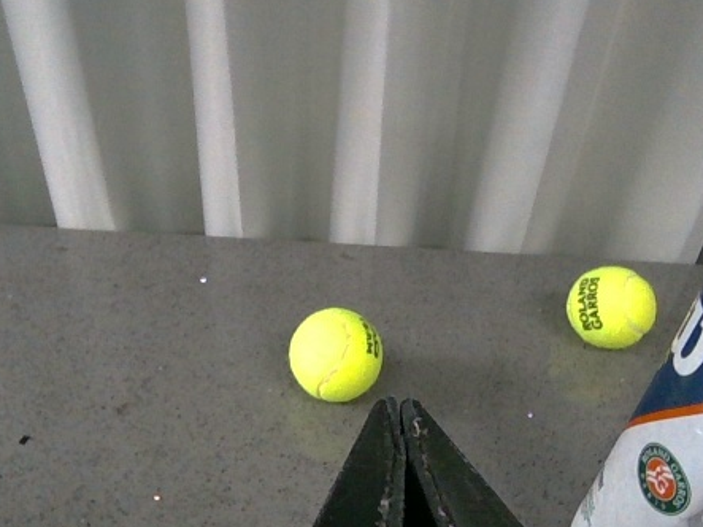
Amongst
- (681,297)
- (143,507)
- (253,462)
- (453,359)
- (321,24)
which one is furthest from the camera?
(681,297)

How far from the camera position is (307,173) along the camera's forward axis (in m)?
0.649

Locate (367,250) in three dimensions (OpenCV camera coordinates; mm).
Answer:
(16, -13, 661)

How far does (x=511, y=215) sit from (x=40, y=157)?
0.476 metres

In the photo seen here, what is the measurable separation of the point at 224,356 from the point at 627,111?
0.439m

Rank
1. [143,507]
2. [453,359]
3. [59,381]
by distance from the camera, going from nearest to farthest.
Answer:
[143,507]
[59,381]
[453,359]

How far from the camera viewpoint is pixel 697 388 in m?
0.257

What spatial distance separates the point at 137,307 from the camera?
545 mm

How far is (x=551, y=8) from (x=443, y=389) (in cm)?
33.0

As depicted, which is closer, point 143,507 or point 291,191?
point 143,507

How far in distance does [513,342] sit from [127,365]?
31.9 centimetres

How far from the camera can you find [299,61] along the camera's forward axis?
58.1 centimetres

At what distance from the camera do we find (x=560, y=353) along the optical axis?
0.540m

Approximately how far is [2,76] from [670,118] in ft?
2.072

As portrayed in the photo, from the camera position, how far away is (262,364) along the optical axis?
0.495m

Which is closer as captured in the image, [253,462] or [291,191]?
[253,462]

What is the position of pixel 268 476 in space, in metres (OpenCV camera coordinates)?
(-0.053, 0.138, 0.401)

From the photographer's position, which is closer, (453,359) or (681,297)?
(453,359)

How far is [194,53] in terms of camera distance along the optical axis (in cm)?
55.9

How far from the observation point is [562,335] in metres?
0.563

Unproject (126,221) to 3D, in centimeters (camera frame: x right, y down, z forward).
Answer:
(-23.7, -4.4, 66.1)

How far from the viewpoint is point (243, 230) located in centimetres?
65.2

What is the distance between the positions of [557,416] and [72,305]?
16.14 inches
